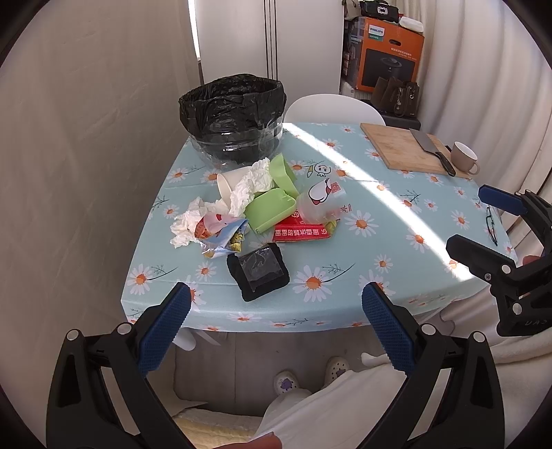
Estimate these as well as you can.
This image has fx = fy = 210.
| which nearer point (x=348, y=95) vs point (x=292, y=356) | point (x=292, y=356) |
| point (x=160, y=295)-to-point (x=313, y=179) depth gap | 0.164 metres |
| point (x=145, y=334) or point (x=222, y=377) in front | point (x=145, y=334) |
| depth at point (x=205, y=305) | 0.298 metres |
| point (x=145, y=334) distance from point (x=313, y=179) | 0.453 metres |
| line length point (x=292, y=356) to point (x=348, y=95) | 1.629 metres |
